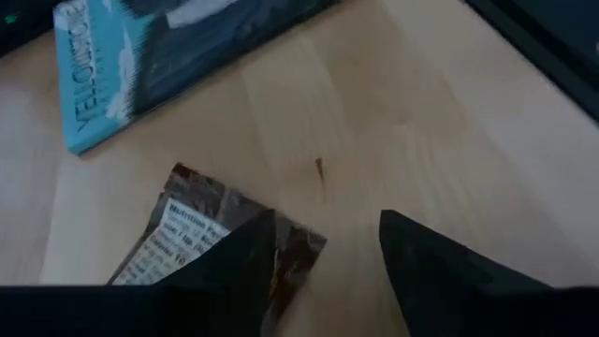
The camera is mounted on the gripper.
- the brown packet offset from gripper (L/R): Left by 5 centimetres.
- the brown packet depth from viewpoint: 13 centimetres.
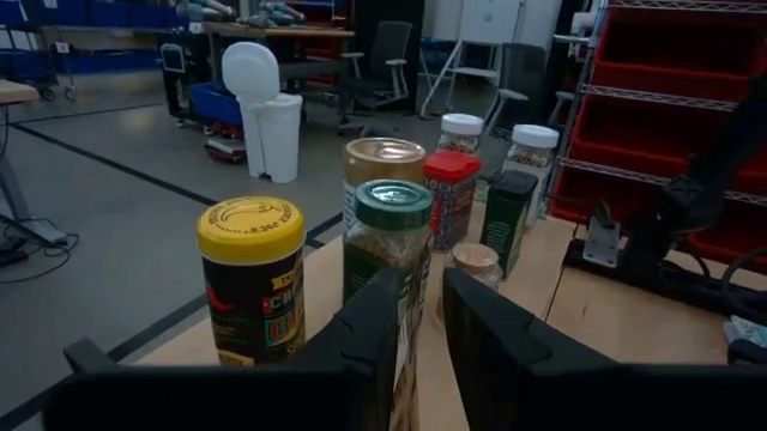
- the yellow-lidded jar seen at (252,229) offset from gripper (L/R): Left by 7 centimetres.
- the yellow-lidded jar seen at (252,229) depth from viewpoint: 17 centimetres.
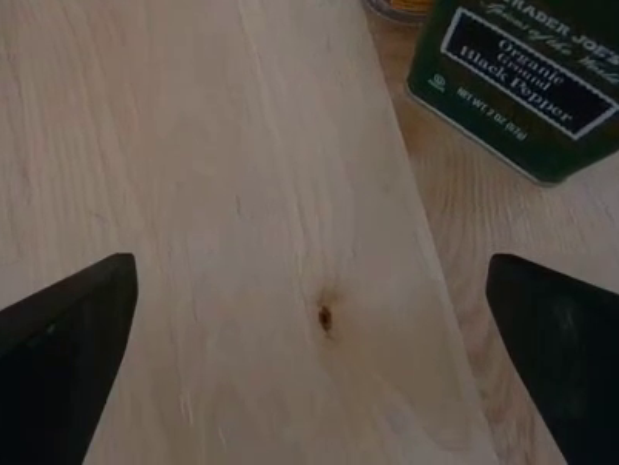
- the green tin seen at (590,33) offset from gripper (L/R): Right by 5 centimetres.
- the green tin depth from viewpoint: 10 centimetres.
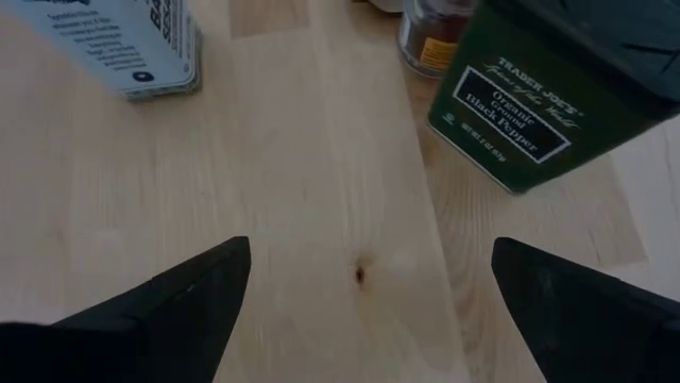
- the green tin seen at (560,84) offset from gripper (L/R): Right by 5 centimetres.
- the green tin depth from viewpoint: 10 centimetres.
